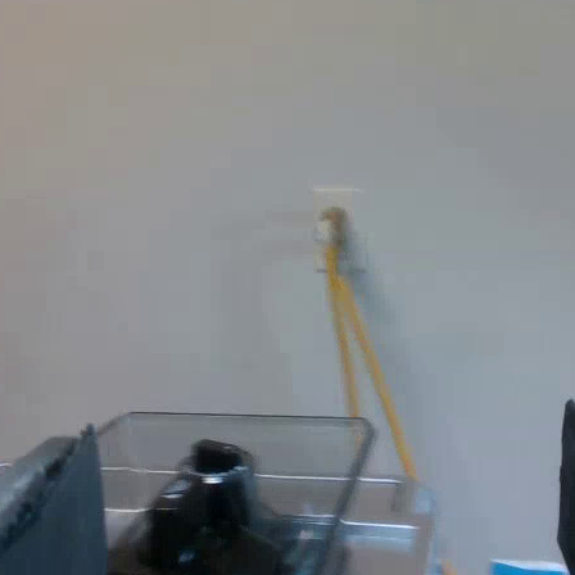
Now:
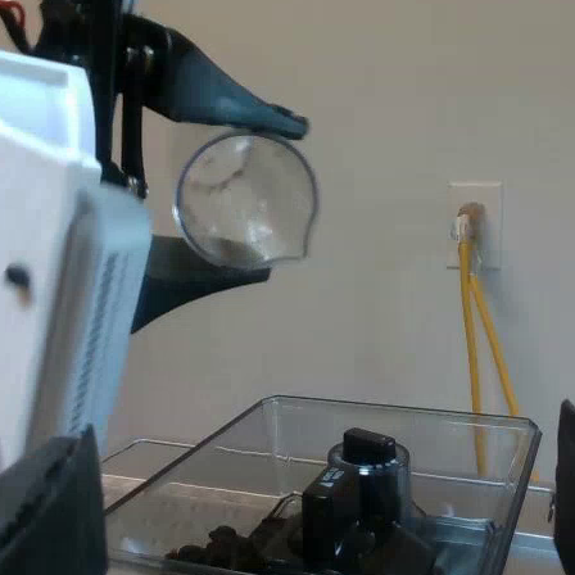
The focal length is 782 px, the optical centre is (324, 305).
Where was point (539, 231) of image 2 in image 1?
[400, 234]
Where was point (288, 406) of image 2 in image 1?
[142, 422]
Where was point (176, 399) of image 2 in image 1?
[49, 420]
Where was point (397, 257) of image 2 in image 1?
[267, 264]
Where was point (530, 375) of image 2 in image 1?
[400, 371]
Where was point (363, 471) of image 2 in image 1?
[210, 480]
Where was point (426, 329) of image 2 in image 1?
[300, 333]
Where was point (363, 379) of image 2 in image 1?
[241, 386]
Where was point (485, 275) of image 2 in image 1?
[353, 277]
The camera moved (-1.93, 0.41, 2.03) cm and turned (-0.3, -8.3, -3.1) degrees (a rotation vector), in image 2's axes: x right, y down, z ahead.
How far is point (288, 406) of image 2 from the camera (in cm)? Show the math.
Match in image 1: (142, 422)
Lens distortion: small
Without the rotation = (142, 422) rotated by (0.3, 8.3, 3.1) degrees = (253, 408)
Shift in x = 253 - 288 = -35 px
Pixels from centre = 253 - 324 = -71 px
Depth = (focal length * move right - pixels from centre * move ahead) / shift = (782 * (-1.93) - (-71) * 2.03) / (-35) = (-1509.26 - (-144.13)) / (-35) = -1365.13 / (-35) = 39.0 cm
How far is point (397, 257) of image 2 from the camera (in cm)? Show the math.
Match in image 1: (267, 264)
Lens distortion: small
Without the rotation = (267, 264) rotated by (0.3, 8.3, 3.1) degrees = (383, 260)
Shift in x = 383 - 397 = -14 px
Pixels from centre = 383 - 324 = 59 px
Depth = (focal length * move right - pixels from centre * move ahead) / shift = (782 * (-1.93) - 59 * 2.03) / (-14) = (-1509.26 - 119.77) / (-14) = -1629.03 / (-14) = 116.4 cm
